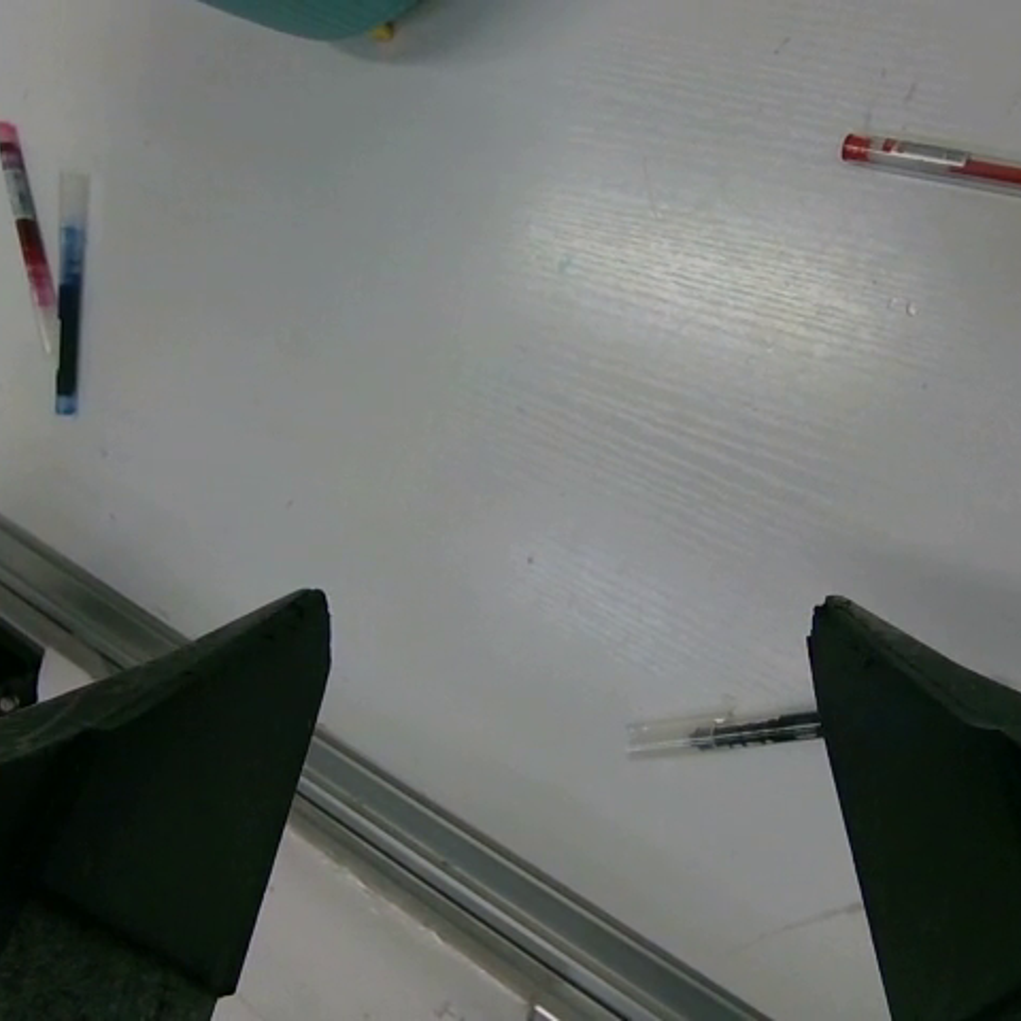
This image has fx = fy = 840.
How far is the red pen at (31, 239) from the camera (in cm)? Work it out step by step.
Actual size ≈ 12.8 cm
Edges: (5, 122), (53, 334)
Apparent size = √((53 − 5)² + (334 − 122)²) = 217 px
Distance from the camera = focal length × actual size / apparent size = 840 × 12.8 / 217 = 49.5 cm
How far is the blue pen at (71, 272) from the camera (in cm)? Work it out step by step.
Actual size ≈ 14.0 cm
Edges: (69, 413), (74, 173)
Apparent size = √((74 − 69)² + (413 − 173)²) = 240 px
Distance from the camera = focal length × actual size / apparent size = 840 × 14.0 / 240 = 49.0 cm
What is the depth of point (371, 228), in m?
0.368
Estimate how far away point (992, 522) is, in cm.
26.0
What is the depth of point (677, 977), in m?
0.345
